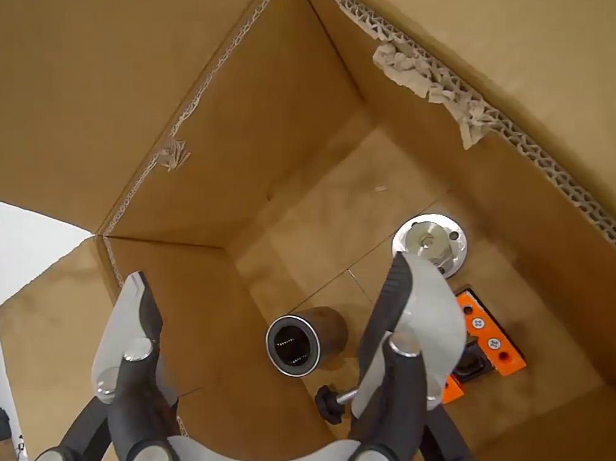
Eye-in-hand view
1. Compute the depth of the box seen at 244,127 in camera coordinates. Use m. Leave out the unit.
0.229
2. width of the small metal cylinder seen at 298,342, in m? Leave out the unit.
0.043
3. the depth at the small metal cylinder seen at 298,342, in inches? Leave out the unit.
9.7
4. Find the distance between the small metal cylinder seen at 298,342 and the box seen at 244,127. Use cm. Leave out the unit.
17.6
